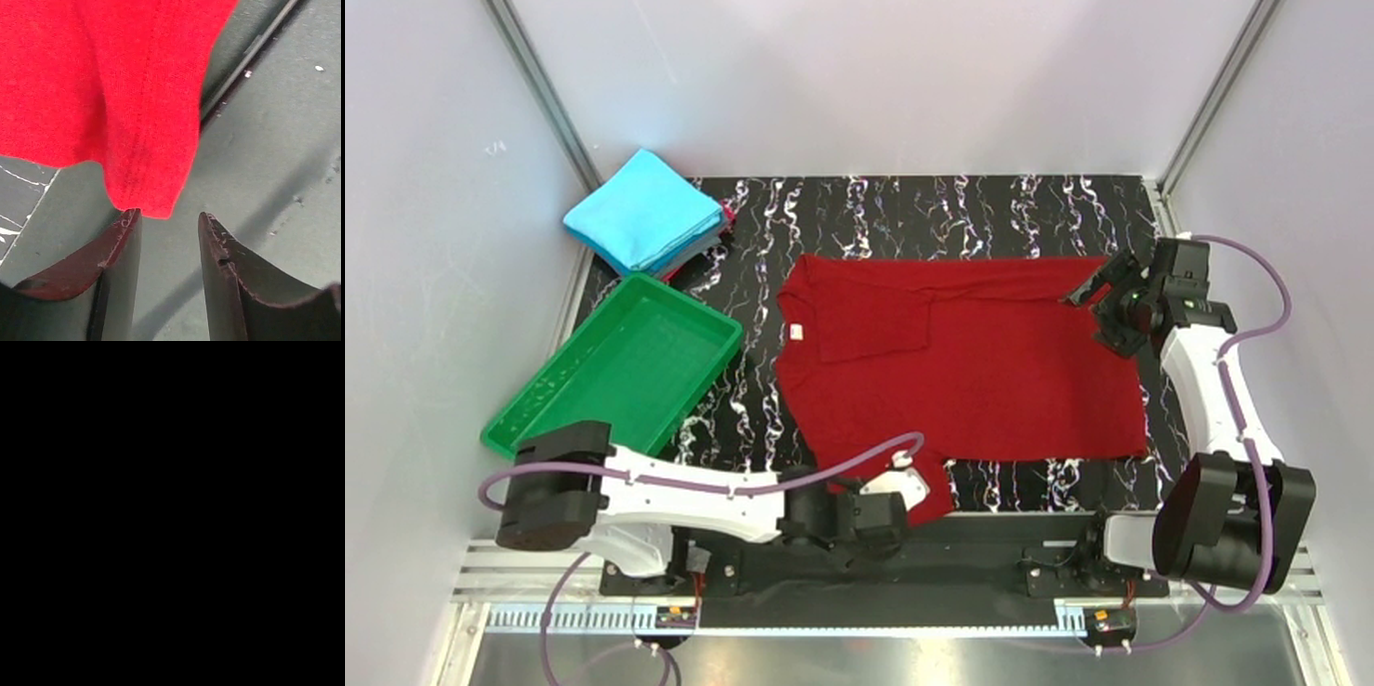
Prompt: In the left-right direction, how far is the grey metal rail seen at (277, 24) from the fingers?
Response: Right by 4.2 cm.

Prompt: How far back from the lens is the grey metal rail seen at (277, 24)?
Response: About 14.2 cm.

